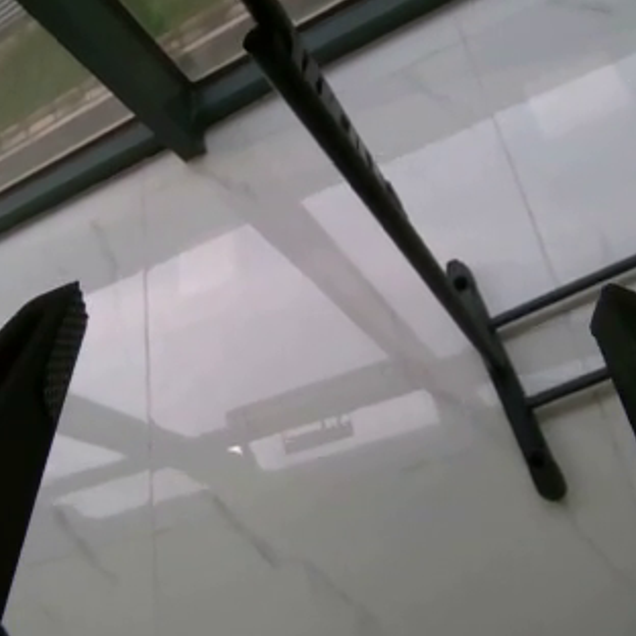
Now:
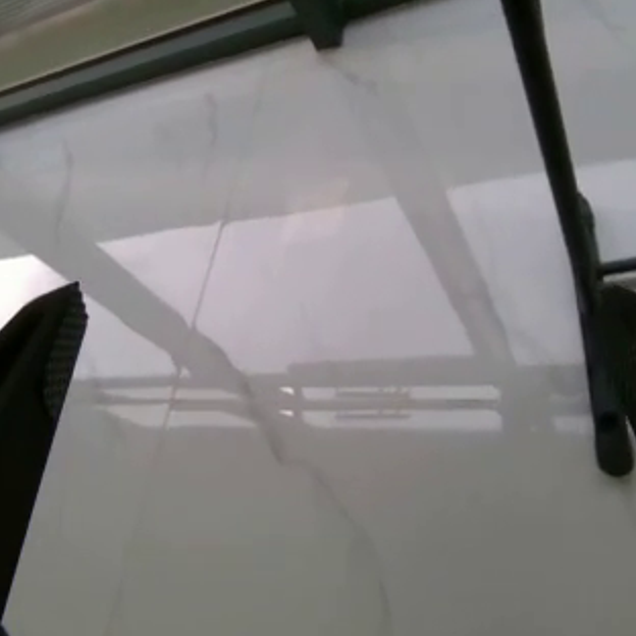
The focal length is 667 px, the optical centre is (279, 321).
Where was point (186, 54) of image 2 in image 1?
[60, 188]
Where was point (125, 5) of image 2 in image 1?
out of view
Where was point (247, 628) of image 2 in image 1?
out of view
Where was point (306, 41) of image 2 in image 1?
[171, 155]
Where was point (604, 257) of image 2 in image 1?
[492, 312]
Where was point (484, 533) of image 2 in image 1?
[466, 577]
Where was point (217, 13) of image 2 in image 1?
[78, 143]
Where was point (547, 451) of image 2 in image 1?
[496, 491]
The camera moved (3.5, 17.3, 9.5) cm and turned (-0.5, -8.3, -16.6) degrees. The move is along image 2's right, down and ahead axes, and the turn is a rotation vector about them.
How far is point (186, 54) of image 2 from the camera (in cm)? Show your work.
Same point in image 1: (60, 188)
Lens distortion: small
Without the rotation = (60, 188) rotated by (0.5, 8.3, 16.6) degrees = (207, 145)
Disparity in y = 145 - 54 = 91 px
Pixels from centre = 145 - 321 = -176 px
Depth = (focal length · move down - pixels from centre · move ahead) / disparity = (667 · 17.3 - (-176) · 9.5) / 91 = (11539.1 - (-1672)) / 91 = 13211.1 / 91 = 145.2 cm
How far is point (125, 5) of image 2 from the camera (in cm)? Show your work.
Same point in image 1: out of view, so can't triangulate
Depth by eye ≈ 148.0 cm
